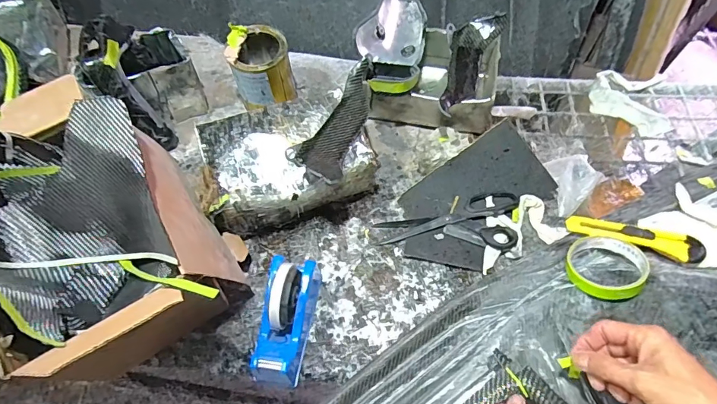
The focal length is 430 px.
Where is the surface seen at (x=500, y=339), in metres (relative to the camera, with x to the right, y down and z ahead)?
(0.160, 0.155, 0.480)

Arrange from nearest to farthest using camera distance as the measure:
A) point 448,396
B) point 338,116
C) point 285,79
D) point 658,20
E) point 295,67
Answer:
1. point 448,396
2. point 338,116
3. point 285,79
4. point 295,67
5. point 658,20

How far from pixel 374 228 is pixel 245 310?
0.775 feet

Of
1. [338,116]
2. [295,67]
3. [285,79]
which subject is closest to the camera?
[338,116]

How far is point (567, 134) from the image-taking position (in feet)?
2.718

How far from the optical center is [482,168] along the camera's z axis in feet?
2.358

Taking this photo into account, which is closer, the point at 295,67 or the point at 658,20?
the point at 295,67

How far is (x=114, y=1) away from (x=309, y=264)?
1.369 metres

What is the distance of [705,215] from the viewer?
0.543 metres

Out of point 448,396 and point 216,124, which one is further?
point 216,124

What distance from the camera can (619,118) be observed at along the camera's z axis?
0.811 m

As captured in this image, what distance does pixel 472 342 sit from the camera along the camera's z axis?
47.9cm

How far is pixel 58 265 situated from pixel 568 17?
4.666 feet

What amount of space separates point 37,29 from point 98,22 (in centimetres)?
16.6

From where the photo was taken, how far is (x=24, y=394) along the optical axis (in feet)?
4.081

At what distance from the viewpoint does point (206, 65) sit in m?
0.897

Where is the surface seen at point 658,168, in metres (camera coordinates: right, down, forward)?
(0.537, -0.059, 0.761)

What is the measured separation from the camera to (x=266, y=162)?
627 millimetres

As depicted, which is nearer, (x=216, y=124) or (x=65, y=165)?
(x=65, y=165)

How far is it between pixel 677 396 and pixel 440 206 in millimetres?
418

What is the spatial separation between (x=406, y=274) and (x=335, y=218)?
149 mm

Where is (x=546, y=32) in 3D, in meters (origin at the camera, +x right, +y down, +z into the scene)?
(0.598, -0.540, 1.354)

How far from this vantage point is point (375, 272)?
2.160ft
